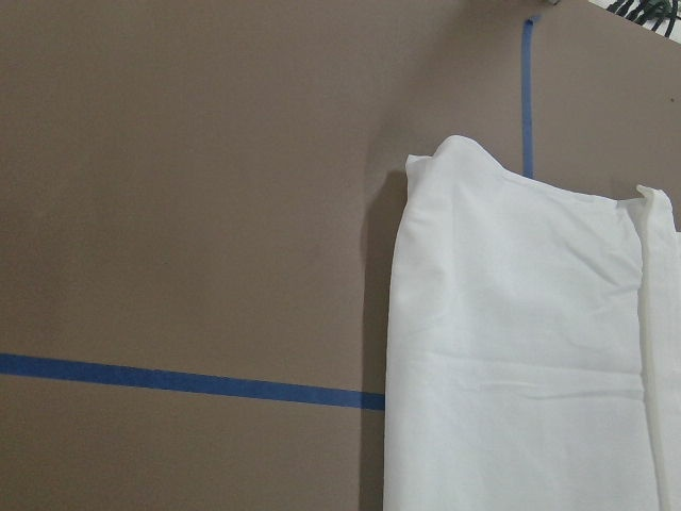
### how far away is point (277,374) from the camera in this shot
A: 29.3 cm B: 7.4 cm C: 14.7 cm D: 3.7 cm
A: 29.3 cm

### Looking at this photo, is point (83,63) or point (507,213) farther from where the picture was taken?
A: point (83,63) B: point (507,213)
B: point (507,213)

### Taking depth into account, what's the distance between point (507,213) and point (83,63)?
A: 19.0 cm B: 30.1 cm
B: 30.1 cm

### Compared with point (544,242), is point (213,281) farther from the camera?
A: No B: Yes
A: No

